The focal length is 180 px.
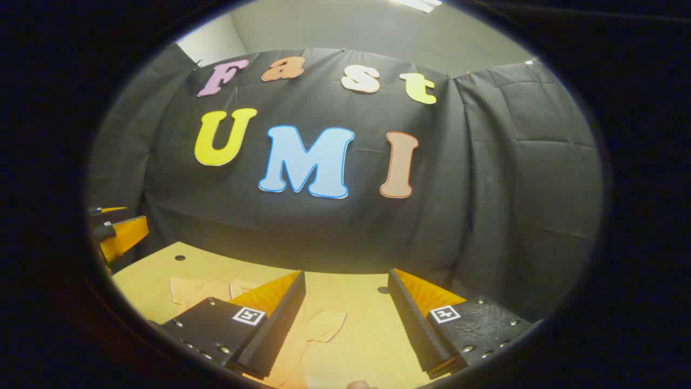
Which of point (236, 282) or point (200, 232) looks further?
point (200, 232)

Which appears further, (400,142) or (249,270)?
(400,142)

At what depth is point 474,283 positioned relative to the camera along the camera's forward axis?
47.1cm

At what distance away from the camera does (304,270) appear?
642 millimetres

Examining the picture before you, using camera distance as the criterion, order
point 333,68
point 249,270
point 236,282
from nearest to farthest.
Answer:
point 236,282 → point 249,270 → point 333,68

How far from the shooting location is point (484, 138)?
522mm

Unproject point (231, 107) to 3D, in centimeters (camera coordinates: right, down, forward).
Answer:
(-53.1, -48.1, 55.9)

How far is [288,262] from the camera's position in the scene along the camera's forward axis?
631 mm

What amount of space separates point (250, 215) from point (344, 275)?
0.469 metres

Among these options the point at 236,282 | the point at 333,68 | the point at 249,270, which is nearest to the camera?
the point at 236,282

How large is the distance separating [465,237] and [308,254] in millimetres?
664

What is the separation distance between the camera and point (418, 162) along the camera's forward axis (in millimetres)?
684

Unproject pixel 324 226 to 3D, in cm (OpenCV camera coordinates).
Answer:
(-8.2, 11.7, 64.9)

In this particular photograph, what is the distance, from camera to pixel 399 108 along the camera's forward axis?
0.665 metres

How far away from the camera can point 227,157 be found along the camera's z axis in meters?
0.568

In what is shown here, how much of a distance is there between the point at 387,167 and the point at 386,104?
33.9 cm

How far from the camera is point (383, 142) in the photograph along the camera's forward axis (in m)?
0.663

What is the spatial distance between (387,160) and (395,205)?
210mm

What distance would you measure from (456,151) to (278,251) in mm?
898

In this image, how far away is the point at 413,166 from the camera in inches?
26.85

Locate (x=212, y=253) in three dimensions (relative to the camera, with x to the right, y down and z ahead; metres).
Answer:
(-0.592, 0.274, 0.555)

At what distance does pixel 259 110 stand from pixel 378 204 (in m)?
0.685
